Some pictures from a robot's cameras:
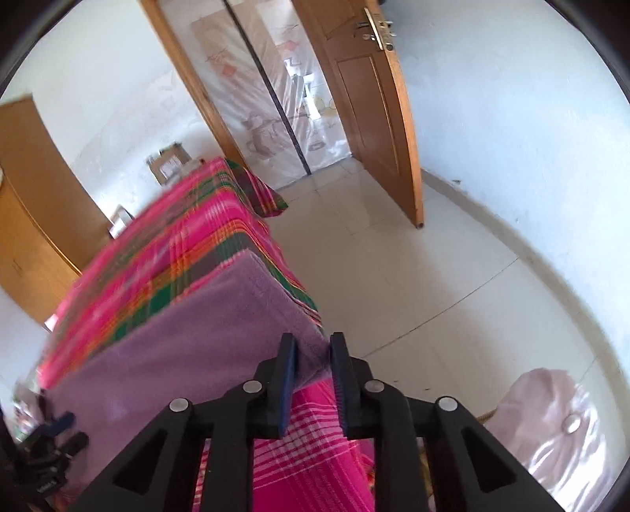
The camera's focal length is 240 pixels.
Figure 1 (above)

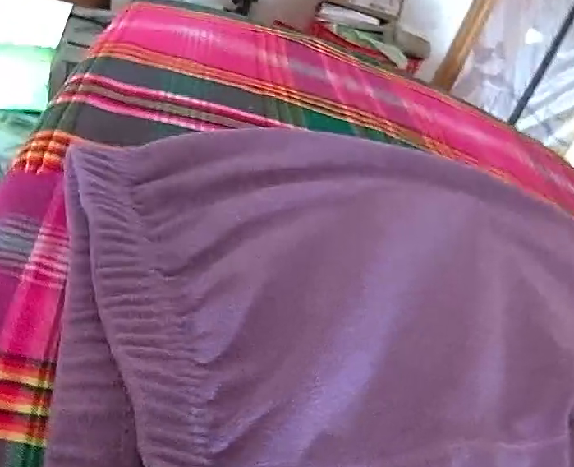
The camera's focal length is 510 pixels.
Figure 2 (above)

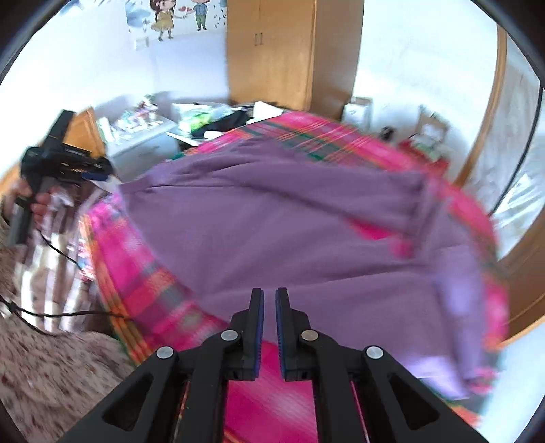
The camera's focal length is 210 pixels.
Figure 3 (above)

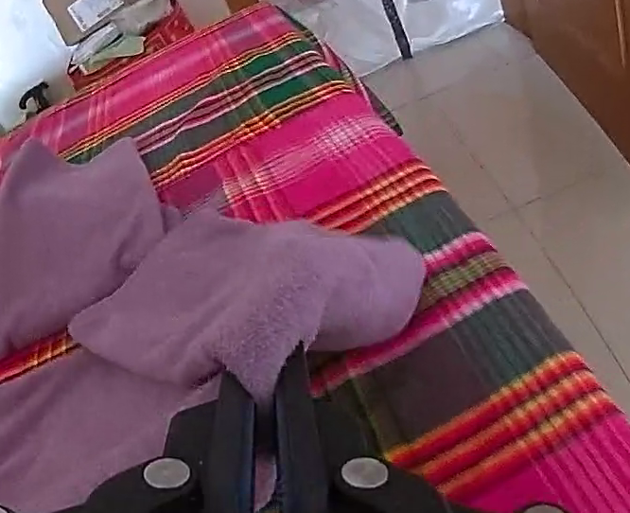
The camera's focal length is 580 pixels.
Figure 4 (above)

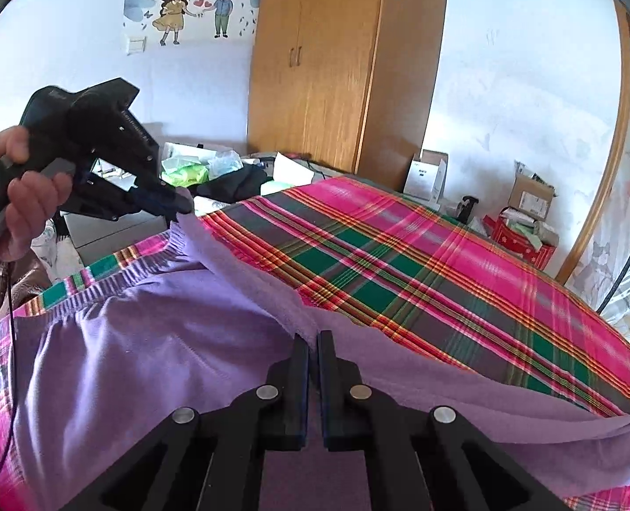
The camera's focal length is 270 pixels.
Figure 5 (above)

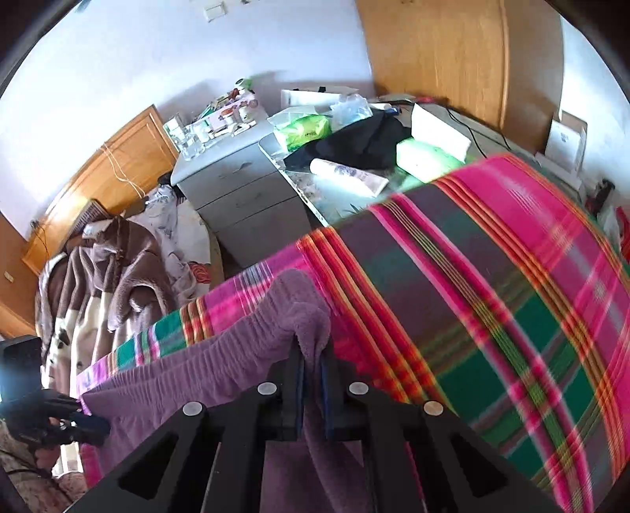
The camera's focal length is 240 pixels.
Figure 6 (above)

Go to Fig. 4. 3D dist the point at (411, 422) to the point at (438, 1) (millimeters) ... 1875
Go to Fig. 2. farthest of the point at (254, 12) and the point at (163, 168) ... point at (254, 12)
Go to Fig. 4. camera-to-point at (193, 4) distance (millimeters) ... 1405
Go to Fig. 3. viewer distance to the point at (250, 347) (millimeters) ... 73
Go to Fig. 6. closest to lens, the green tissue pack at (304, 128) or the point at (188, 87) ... green tissue pack at (304, 128)
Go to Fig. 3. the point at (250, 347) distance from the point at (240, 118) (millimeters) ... 976
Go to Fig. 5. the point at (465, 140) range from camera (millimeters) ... 1114
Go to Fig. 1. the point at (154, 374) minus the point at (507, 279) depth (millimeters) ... -614
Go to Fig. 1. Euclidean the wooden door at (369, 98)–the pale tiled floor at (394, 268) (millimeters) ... 795
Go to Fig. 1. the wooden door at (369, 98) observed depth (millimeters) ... 862
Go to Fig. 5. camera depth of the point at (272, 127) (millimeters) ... 1279
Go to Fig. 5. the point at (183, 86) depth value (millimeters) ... 1066
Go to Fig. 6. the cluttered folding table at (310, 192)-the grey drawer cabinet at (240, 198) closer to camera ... cluttered folding table
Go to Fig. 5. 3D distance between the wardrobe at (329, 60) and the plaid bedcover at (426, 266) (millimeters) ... 981
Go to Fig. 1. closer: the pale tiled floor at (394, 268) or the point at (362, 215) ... pale tiled floor at (394, 268)
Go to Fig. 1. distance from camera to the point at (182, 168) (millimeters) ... 1063
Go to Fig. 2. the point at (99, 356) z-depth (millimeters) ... 144
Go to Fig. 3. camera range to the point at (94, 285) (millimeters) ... 215
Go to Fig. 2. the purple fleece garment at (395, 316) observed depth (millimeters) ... 206
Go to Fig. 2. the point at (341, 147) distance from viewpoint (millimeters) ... 291
